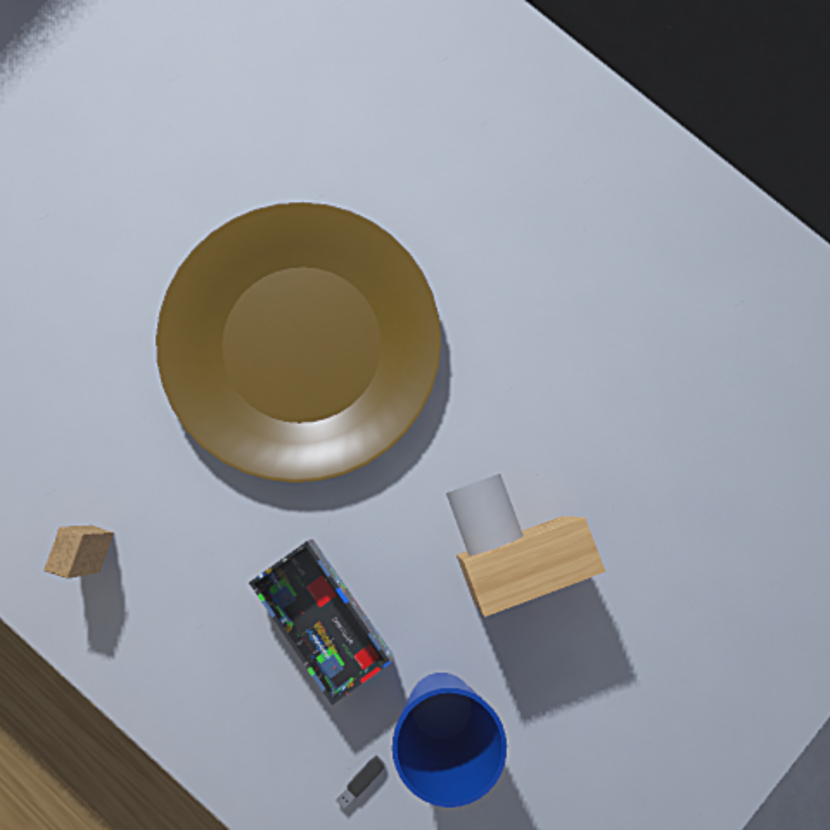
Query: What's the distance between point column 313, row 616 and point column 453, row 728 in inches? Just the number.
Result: 5.2
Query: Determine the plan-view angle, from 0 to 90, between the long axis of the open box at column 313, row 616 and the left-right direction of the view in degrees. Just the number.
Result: 54
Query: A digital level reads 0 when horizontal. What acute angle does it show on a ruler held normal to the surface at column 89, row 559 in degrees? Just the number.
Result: 0
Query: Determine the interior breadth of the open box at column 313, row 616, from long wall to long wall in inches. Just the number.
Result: 1.8
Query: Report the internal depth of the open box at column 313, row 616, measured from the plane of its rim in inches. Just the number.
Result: 1.5
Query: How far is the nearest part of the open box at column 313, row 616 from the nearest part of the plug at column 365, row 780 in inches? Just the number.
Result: 2.1
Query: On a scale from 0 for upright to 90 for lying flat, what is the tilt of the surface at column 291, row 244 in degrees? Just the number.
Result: 66
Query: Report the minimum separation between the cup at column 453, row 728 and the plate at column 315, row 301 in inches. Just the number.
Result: 6.3
